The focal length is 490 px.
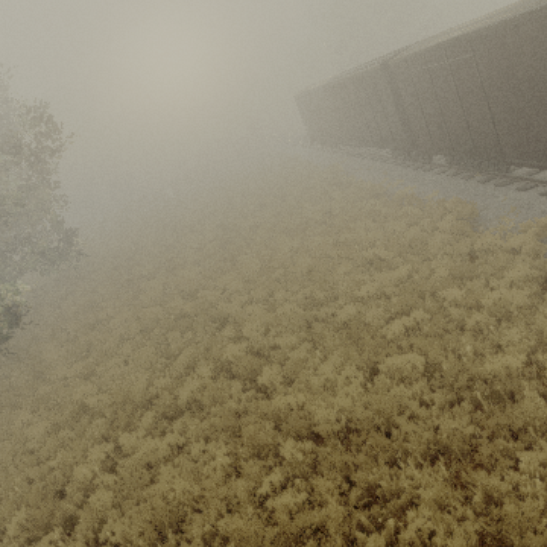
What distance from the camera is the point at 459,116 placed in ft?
48.7

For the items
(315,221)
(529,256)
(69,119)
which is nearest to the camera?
(529,256)

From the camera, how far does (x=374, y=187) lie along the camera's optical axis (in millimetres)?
21253

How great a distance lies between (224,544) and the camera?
770 cm

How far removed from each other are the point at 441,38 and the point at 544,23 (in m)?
4.89

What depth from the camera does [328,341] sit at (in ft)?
37.1

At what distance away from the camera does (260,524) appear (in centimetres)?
709

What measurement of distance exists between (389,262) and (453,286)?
9.28ft

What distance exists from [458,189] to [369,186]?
17.8 feet

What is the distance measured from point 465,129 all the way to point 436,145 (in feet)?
7.46

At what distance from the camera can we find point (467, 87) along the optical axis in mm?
13735

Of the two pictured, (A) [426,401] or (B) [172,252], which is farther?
(B) [172,252]

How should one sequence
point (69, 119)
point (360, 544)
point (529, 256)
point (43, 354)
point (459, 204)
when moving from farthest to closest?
point (69, 119)
point (43, 354)
point (459, 204)
point (529, 256)
point (360, 544)

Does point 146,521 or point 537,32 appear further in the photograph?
point 537,32

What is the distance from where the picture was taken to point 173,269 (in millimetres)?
22053

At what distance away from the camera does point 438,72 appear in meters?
14.8

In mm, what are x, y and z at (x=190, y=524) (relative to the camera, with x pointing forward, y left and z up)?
(7793, 1290, -3718)

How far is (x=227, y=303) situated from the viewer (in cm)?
1599

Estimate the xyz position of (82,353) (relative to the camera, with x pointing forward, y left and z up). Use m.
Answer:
(16.80, 6.66, -2.68)

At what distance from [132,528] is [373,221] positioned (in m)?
13.4

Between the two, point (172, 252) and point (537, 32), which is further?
point (172, 252)

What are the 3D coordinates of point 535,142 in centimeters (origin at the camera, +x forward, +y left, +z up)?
(1214, -631, 327)
